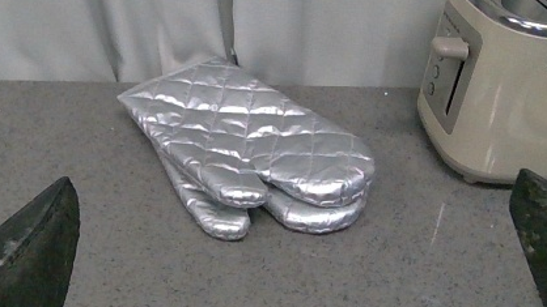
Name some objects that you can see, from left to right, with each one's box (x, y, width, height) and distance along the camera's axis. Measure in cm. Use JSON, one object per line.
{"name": "silver oven mitt", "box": [119, 57, 255, 151], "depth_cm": 54.1}
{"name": "silver oven mitt", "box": [157, 152, 211, 88], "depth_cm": 45.4}

